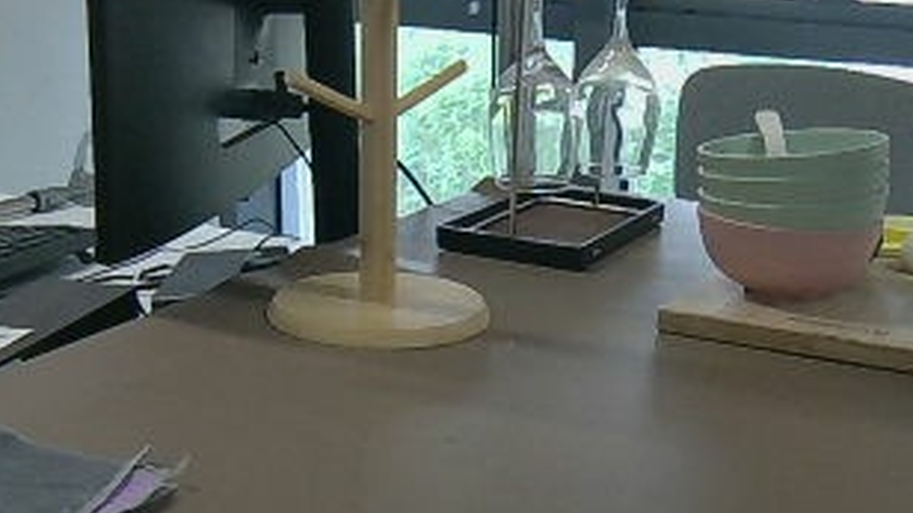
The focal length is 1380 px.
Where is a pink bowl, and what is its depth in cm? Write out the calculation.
Position in the image: (781, 262)
Opposite edges: (709, 250), (866, 263)
Size in the image = √((866 − 709)² + (263 − 250)²) = 158 px
Actual size ≈ 10.7 cm
Depth = focal length × actual size ÷ size in the image = 1380 × 10.7 ÷ 158 = 93.5 cm
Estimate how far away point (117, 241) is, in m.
0.883
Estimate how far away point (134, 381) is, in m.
0.789
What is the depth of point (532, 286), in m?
1.014
